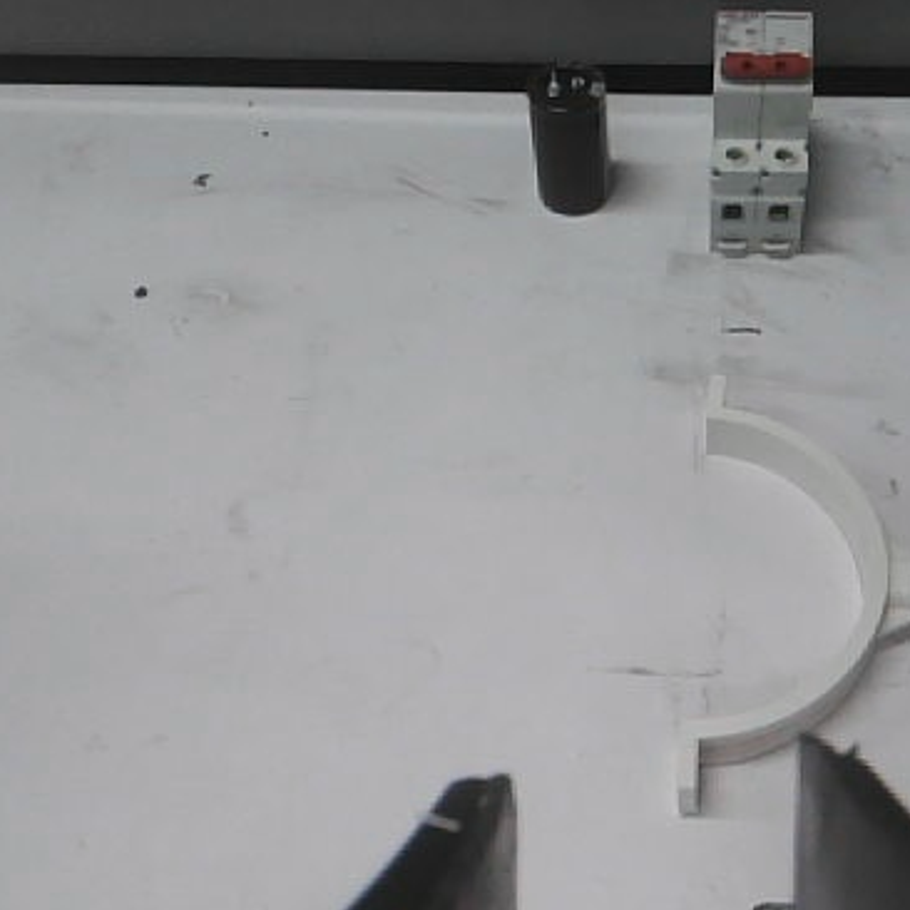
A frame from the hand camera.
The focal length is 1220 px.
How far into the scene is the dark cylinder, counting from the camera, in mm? About 456 mm
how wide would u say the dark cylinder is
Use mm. About 27 mm
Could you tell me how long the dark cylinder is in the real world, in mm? About 56 mm
